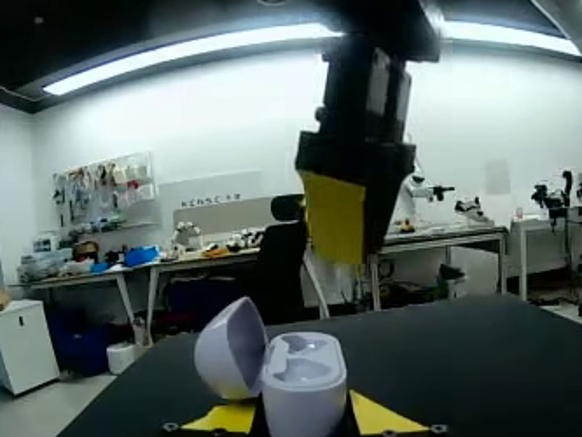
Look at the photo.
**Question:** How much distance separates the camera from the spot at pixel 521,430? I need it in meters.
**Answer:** 0.23

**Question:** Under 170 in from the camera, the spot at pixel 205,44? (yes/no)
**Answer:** yes

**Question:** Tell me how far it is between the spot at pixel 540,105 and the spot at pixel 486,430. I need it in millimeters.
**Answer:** 3846

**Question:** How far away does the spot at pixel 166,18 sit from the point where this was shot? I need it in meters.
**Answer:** 2.69

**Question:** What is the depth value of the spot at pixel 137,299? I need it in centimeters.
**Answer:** 289

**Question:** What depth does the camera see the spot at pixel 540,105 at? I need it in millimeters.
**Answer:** 2983

